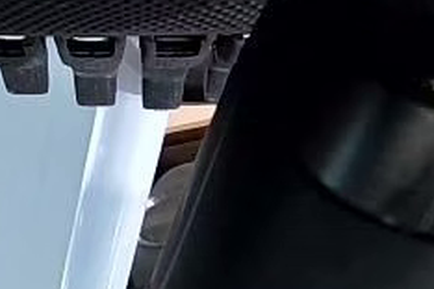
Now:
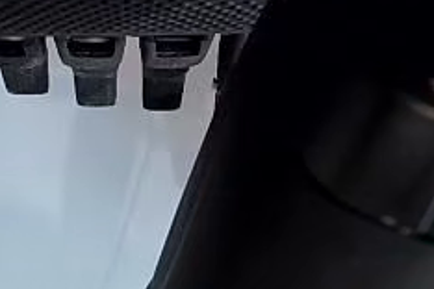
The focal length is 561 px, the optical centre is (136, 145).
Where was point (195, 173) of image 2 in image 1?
on the gripper
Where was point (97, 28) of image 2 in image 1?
on the gripper
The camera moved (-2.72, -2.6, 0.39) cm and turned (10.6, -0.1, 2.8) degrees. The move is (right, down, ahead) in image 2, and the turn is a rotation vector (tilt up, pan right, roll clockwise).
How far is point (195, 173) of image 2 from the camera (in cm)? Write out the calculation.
Same point in image 1: it moves with the camera, so can't triangulate
Depth by eye ≈ 7.5 cm
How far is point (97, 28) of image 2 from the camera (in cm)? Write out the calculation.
Same point in image 1: it moves with the camera, so can't triangulate
Depth by eye ≈ 9.0 cm
